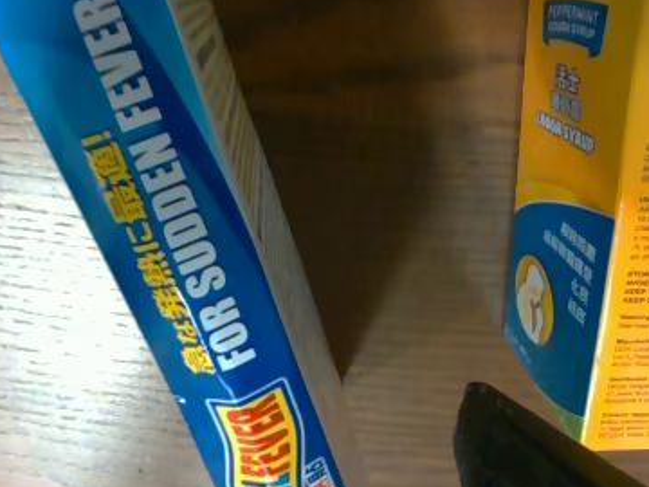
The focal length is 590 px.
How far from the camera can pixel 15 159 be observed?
177 mm

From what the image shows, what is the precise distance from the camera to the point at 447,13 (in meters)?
0.175

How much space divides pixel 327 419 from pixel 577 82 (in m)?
0.102

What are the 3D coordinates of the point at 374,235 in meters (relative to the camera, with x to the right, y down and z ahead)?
(0.016, -0.003, 0.203)

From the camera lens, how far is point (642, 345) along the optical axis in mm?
157

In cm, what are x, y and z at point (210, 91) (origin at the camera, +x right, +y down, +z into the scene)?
(-1.7, -2.3, 8.6)

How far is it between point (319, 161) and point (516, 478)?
0.123 metres

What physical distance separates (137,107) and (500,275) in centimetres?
16.5

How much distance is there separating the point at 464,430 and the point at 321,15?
12.2 centimetres

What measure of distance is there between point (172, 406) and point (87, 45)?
180mm

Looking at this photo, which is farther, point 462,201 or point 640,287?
point 462,201

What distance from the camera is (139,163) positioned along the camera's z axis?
0.251ft

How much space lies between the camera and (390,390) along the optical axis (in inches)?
9.07

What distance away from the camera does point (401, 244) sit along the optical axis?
0.205 metres

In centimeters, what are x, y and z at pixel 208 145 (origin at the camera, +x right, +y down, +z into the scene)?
(-1.6, -1.4, 7.9)

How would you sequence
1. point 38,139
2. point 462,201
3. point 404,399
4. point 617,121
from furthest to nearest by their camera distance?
point 404,399 → point 462,201 → point 38,139 → point 617,121

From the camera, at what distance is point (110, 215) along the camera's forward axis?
0.079 m

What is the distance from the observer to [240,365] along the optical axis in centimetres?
9.2

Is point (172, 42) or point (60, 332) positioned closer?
point (172, 42)

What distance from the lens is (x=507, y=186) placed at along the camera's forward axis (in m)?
0.200

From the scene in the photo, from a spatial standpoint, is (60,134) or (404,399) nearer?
(60,134)

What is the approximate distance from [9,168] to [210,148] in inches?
5.23

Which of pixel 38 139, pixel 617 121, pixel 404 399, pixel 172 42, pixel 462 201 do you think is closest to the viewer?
pixel 172 42
